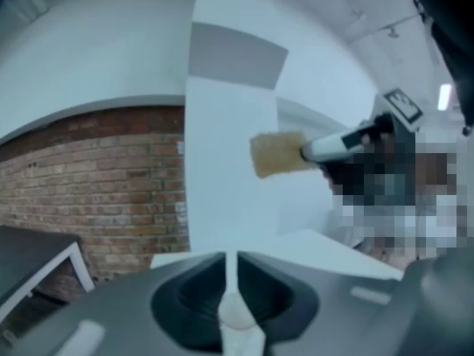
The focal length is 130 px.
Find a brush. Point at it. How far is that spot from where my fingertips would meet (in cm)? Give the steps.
Where the fingertips would meet: at (238, 246), depth ≈ 11.0 cm
Brush: at (278, 153), depth ≈ 16.2 cm
Forward = object depth - fingertip depth = 16.2 - 11.0 = 5.2 cm
Right of the fingertips ≈ 5.6 cm
Down from the fingertips ≈ -9.6 cm
Straight-line distance = sqrt(forward^2 + right^2 + down^2) = sqrt(5.2^2 + 5.6^2 + (-9.6)^2) = 12.3 cm
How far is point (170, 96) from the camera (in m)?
0.478
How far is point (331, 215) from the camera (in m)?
1.030
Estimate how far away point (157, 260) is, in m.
0.419
